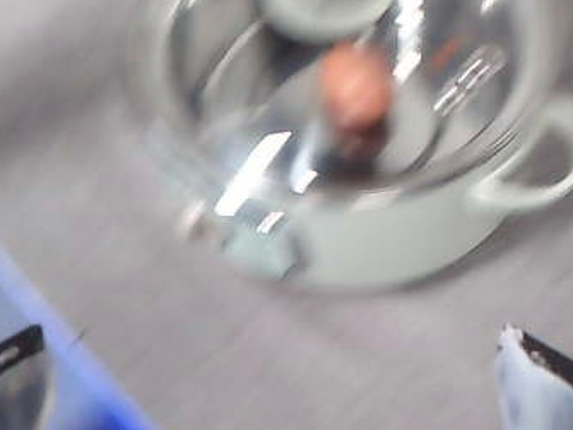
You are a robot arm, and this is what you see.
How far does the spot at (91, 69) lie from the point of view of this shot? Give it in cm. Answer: Roughly 61.1 centimetres.
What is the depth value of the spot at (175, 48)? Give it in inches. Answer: Roughly 19.0 inches.
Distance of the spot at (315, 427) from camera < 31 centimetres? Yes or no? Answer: No.
